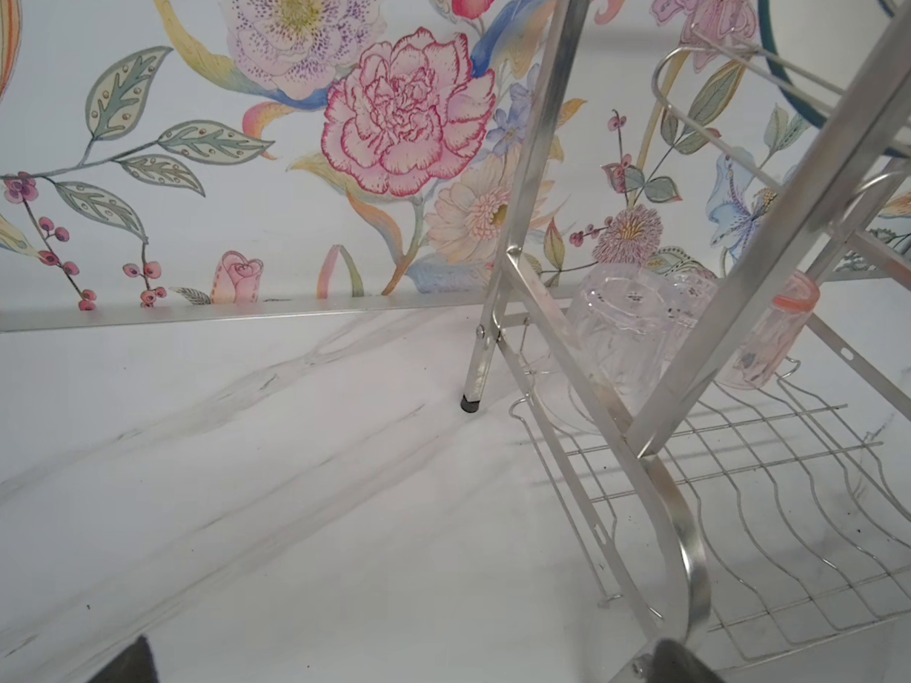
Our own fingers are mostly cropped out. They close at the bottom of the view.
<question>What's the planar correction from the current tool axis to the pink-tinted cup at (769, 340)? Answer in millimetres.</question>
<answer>298 millimetres right, 61 millimetres down</answer>
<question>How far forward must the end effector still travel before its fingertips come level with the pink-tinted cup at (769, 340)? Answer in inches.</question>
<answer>12.2 inches</answer>
